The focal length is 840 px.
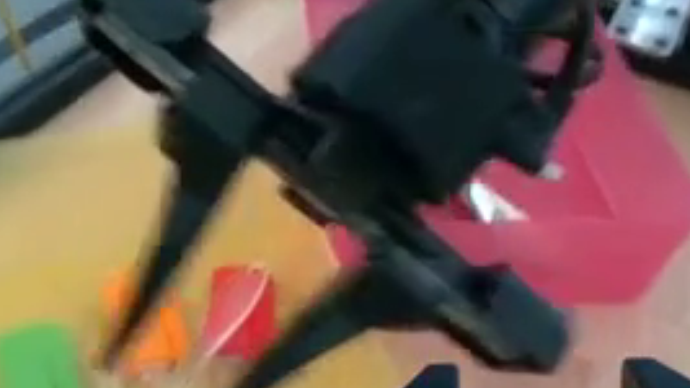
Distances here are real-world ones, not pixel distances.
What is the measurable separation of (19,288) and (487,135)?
0.896 ft

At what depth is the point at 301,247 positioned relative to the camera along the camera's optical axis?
1.498 ft

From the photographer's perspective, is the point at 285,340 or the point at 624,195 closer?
the point at 285,340

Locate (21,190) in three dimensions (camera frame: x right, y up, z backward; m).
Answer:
(-0.150, 0.001, -0.416)

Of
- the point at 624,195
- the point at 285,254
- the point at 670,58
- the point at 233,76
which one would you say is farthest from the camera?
the point at 670,58

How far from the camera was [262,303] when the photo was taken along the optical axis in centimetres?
42.7

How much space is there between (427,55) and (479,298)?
0.075 meters

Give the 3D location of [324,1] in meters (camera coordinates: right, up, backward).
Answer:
(-0.012, 0.130, -0.584)

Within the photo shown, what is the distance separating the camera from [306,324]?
25.6 cm

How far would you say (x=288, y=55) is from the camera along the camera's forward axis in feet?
2.026

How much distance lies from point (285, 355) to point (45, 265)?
0.726ft

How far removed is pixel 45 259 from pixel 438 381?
0.373m

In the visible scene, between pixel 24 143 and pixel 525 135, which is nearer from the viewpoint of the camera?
pixel 525 135

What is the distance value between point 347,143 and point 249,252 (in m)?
0.215

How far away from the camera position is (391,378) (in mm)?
392

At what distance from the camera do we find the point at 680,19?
2.214ft

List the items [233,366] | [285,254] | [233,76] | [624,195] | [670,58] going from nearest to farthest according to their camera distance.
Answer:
[233,76]
[233,366]
[285,254]
[624,195]
[670,58]

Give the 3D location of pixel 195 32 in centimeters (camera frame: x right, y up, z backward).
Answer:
(-4.2, 4.6, -25.0)

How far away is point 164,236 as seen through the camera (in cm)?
25.2

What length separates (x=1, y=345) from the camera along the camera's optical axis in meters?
0.401

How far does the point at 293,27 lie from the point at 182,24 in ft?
1.335

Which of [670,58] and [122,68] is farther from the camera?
[670,58]

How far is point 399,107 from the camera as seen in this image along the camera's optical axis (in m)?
0.247
